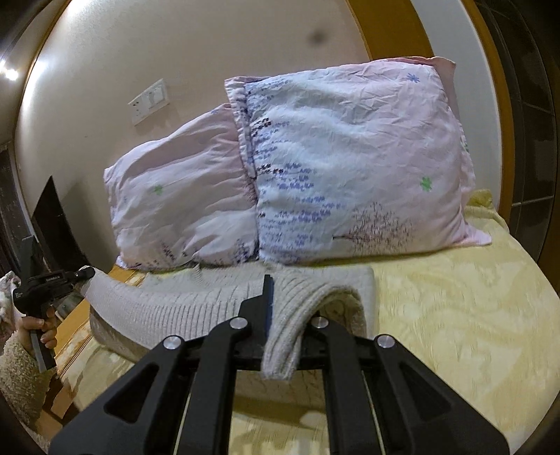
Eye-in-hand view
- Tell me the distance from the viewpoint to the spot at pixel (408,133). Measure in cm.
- Looks like 26.7 cm.
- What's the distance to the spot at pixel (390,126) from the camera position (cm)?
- About 27.4 cm from the camera.
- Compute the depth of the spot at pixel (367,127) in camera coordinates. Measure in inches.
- Around 11.3 in.
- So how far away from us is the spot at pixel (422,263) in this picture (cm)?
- Depth: 29.9 cm.
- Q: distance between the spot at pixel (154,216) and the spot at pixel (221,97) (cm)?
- Around 32.0 cm, point to point.
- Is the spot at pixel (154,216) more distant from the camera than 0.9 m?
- no
